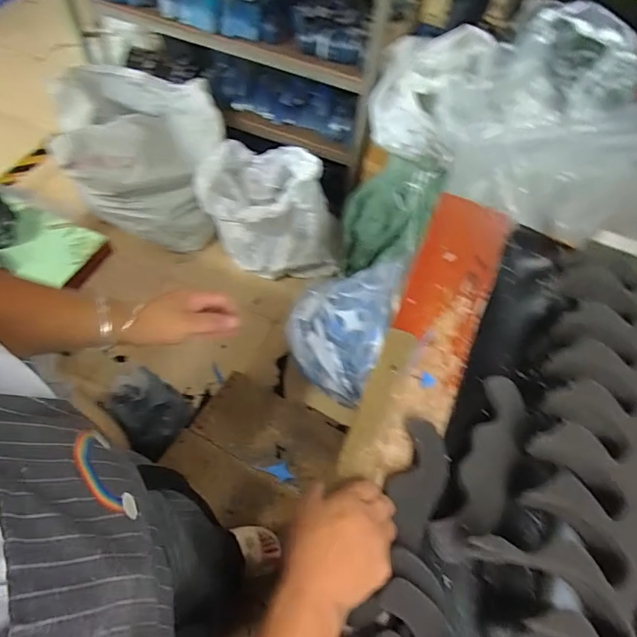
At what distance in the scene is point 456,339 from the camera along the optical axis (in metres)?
0.59

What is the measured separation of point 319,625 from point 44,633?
0.702 ft

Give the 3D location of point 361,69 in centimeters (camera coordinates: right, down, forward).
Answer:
(13.7, -78.4, 141.8)

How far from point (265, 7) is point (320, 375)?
109.1cm

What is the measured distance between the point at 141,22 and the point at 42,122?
0.84 meters

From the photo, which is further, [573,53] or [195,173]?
[195,173]

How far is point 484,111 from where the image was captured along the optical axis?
125.6cm

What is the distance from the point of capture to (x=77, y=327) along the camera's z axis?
1.480 ft

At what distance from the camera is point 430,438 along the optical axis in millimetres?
506

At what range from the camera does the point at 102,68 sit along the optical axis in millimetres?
1442

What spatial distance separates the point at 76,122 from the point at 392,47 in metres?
1.05

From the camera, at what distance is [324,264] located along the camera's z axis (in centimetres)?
181.9

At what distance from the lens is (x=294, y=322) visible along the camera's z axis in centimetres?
148.1

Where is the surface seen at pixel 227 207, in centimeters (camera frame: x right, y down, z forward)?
(-31.0, -38.1, 154.4)

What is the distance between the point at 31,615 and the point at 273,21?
4.969 feet

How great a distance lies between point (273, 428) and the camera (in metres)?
1.40

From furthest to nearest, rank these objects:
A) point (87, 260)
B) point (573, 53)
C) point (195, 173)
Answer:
point (195, 173)
point (573, 53)
point (87, 260)

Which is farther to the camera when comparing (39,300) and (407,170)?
(407,170)

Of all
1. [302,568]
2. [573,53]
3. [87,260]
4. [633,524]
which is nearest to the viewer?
[302,568]

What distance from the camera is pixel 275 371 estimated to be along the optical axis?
1676 mm

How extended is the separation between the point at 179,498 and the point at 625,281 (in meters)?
0.63

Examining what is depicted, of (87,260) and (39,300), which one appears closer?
(39,300)

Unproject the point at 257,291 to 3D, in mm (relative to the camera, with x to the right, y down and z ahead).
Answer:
(-248, -109, 1823)
